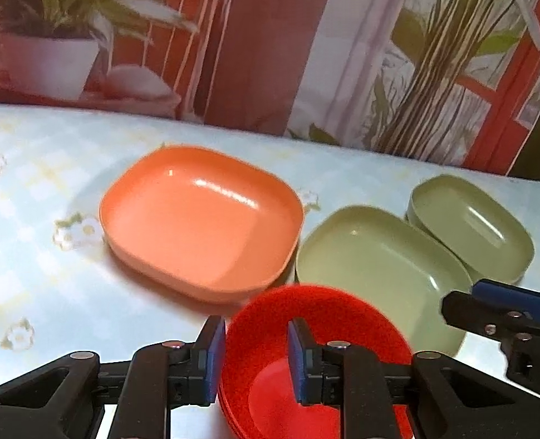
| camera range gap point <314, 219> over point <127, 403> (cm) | 31.7 |
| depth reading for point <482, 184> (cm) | 55.3 |
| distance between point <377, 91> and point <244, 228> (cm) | 30.6 |
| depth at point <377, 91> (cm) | 53.3 |
